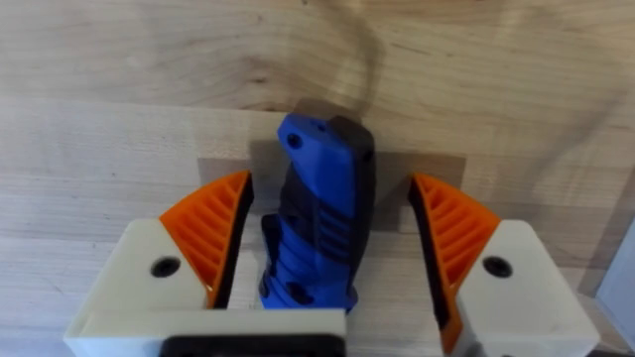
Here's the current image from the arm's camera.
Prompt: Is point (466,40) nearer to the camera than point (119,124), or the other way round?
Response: point (466,40)

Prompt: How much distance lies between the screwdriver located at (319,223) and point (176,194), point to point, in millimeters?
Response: about 96mm

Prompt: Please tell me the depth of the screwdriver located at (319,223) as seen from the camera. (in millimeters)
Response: about 172mm

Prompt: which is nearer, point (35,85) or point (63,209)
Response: point (35,85)

